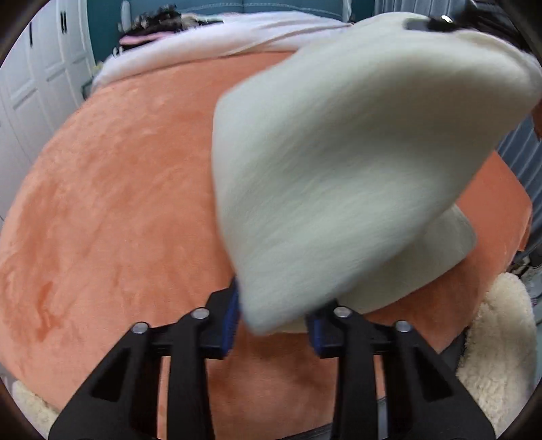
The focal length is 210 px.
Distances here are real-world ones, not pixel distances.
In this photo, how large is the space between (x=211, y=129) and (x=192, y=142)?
40 millimetres

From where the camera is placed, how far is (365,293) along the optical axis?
0.474ft

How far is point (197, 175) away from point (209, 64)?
2.083ft

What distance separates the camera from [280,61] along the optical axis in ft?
2.018

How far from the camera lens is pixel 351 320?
7.1 cm

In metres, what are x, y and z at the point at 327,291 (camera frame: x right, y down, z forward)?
(0.023, 0.029, 0.079)

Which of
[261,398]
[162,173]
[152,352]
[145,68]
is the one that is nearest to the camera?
[152,352]

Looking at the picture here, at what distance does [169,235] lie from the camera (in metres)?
0.179

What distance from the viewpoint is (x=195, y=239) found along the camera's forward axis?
7.00 inches

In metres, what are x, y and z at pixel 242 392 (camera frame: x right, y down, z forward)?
(-0.020, 0.120, 0.106)

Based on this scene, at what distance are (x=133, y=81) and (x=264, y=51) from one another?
583 millimetres

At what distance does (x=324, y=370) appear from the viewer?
0.388 ft

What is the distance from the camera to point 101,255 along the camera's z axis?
156mm

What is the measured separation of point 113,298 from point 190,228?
102 mm

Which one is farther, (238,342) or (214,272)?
(214,272)

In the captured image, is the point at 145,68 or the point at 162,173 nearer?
the point at 162,173

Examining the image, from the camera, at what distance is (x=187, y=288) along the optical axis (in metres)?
0.151
